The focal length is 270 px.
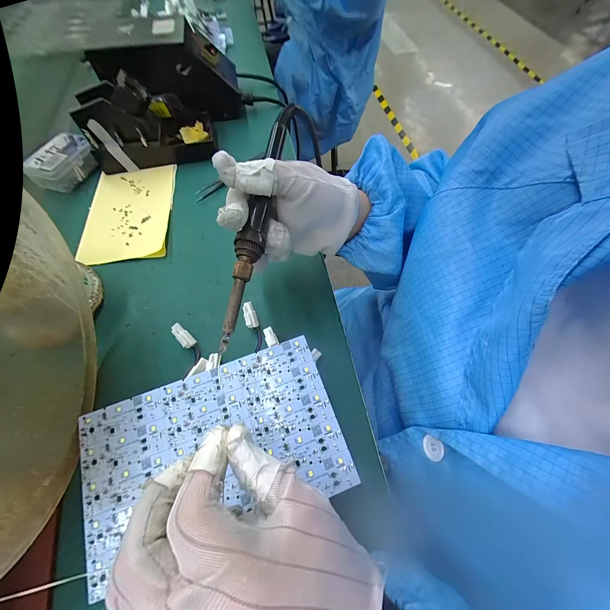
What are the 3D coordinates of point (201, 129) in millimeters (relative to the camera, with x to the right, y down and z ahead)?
(-152, -258, 403)

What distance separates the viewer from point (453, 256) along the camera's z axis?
0.665ft

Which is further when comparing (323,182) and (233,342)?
(233,342)

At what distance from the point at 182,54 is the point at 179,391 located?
456mm

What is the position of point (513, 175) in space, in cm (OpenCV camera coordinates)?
(14.2, -8.8, 18.7)

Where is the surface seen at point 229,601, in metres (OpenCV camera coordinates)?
(-0.028, 0.109, 0.101)

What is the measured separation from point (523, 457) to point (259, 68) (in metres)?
0.831

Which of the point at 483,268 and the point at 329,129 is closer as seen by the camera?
the point at 483,268

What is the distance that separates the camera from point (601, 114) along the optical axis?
157 mm

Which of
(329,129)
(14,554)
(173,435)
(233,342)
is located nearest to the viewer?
(14,554)

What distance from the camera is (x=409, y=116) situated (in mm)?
1882

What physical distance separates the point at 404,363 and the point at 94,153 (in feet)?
1.546

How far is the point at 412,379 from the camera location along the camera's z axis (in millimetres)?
237

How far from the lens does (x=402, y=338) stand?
0.245 metres

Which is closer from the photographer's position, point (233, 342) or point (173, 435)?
point (173, 435)

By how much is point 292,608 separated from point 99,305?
30.8 centimetres

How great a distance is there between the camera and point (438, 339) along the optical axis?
0.683 feet

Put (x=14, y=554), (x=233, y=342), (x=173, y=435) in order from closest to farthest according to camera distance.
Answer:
(x=14, y=554), (x=173, y=435), (x=233, y=342)

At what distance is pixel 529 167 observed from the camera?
181 millimetres

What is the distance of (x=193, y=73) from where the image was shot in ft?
1.319

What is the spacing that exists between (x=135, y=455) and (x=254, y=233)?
191mm

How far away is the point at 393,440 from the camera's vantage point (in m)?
0.256

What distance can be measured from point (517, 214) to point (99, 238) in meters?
0.422
